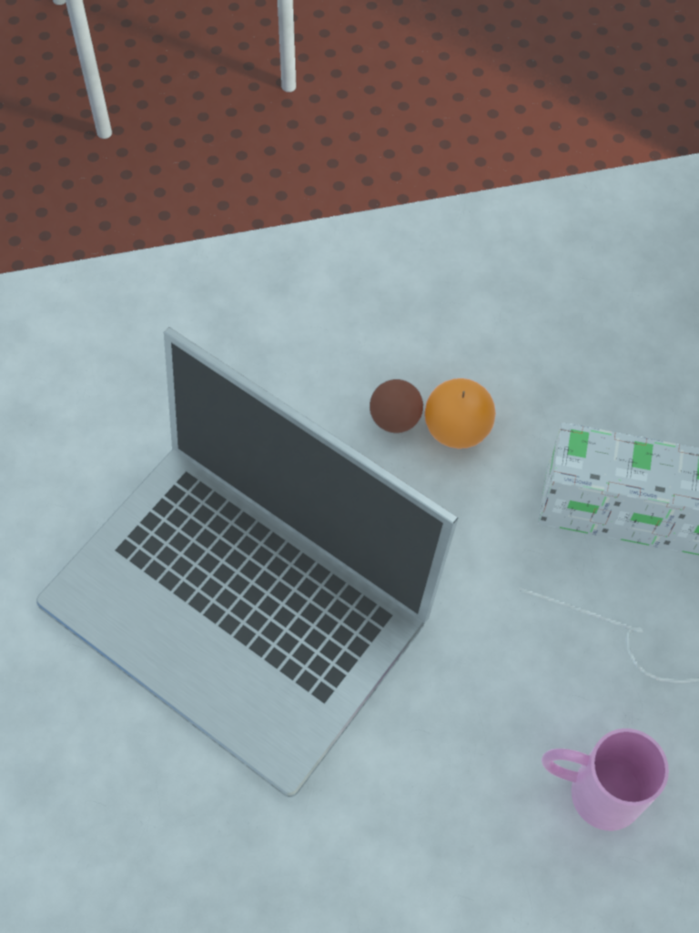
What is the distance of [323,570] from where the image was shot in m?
1.281

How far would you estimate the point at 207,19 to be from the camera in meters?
2.674

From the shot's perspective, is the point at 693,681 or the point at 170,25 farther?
the point at 170,25

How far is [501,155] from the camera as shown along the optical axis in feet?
8.257

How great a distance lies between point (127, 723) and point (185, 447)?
0.284 metres

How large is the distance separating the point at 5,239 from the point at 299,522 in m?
1.370

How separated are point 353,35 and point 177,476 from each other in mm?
1616

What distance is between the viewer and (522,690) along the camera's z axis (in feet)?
4.070

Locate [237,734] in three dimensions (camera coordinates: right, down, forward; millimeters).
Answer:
(-105, 251, 1205)

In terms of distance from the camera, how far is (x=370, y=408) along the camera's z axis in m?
1.341

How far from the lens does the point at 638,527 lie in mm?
1279

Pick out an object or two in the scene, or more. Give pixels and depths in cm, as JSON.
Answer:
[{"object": "laptop", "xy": [256, 573], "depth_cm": 127.9}, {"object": "ball", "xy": [396, 405], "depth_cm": 132.1}]

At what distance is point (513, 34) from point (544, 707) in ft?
5.989

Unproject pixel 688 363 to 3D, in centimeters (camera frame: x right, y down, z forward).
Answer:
(37.1, -11.3, 141.1)

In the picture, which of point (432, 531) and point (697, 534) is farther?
point (697, 534)

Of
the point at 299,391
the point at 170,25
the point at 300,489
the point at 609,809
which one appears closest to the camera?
the point at 609,809

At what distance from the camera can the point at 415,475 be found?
1345 millimetres

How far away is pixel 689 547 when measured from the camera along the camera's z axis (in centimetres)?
129.4
